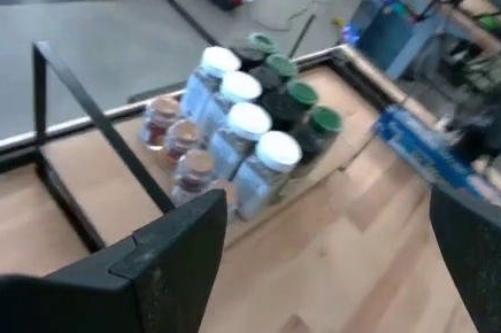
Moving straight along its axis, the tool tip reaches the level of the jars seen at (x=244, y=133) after 27.6 cm.
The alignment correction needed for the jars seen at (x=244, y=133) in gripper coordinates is 6.0 cm to the left and 7.5 cm down.
